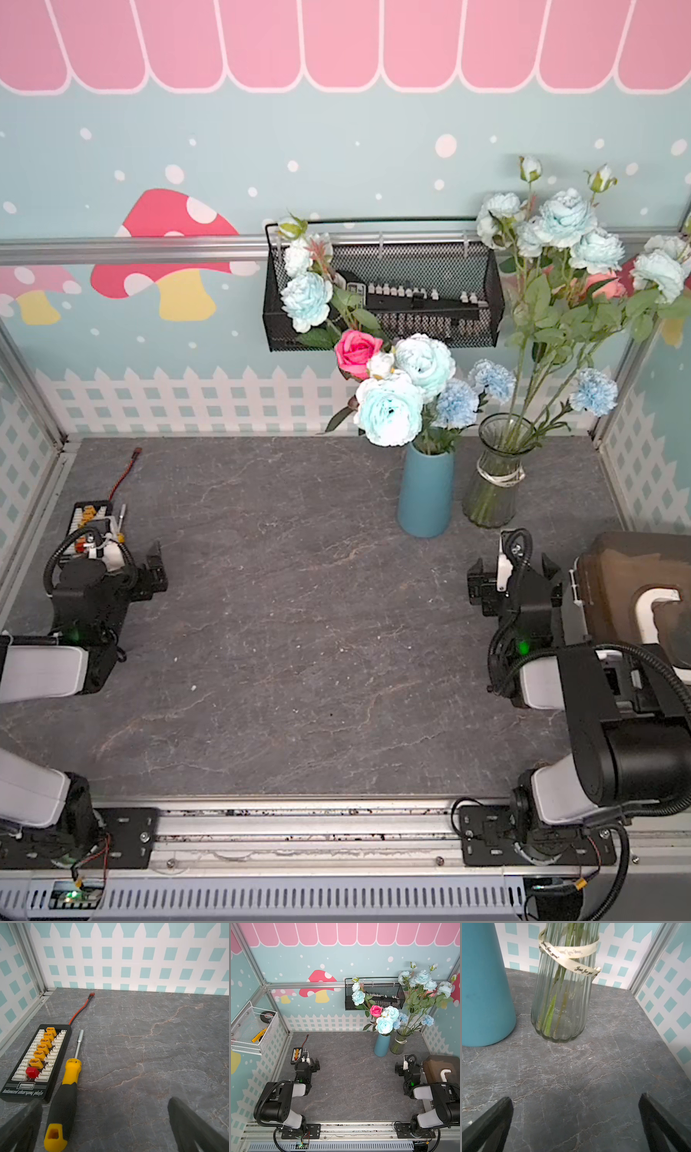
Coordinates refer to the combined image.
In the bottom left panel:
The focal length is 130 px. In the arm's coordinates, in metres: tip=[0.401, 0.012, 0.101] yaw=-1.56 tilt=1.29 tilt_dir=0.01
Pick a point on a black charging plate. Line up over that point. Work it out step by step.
Black charging plate: at (38, 1061)
Where the gripper would land: (107, 1135)
Error right in the picture: about -0.107 m
Error up in the picture: about 0.086 m
Picture right, in the arm's axes = (cos(yaw), sin(yaw)) = (cos(-1.56), sin(-1.56)) = (0.011, -1.000)
Picture up, in the arm's axes = (-sin(yaw), cos(yaw)) = (1.000, 0.011)
Move = error right * picture right + error up * picture up = -0.107 * (0.011, -1.000) + 0.086 * (1.000, 0.011) = (0.085, 0.108) m
Target = tip + move = (0.401, 0.012) + (0.085, 0.108) = (0.486, 0.120) m
Distance to move = sqrt(0.085^2 + 0.108^2) = 0.137 m
Already lined up (within 0.02 m)? 0.137 >= 0.02, so no
